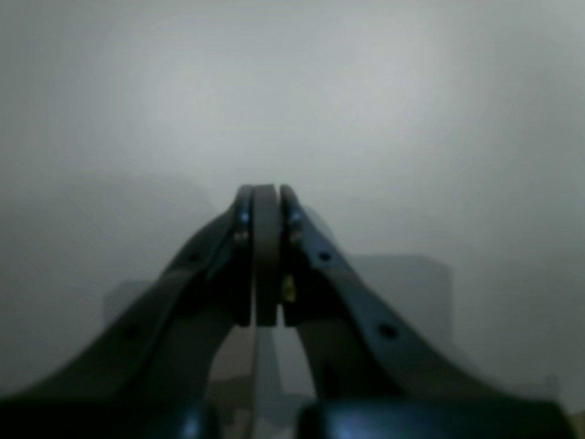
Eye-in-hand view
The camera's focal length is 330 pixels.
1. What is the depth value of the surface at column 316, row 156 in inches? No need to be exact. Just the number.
6
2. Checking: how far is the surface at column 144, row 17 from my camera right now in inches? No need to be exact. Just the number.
5
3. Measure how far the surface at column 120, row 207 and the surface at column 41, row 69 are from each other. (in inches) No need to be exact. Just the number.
3
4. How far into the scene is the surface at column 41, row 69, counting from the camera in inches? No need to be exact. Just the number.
5
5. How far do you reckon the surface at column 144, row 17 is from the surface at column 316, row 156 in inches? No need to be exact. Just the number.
4
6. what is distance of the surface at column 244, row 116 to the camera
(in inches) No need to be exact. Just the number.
6
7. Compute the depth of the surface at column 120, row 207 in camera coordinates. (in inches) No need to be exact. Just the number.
6
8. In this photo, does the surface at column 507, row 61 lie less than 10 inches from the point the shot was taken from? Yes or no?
yes
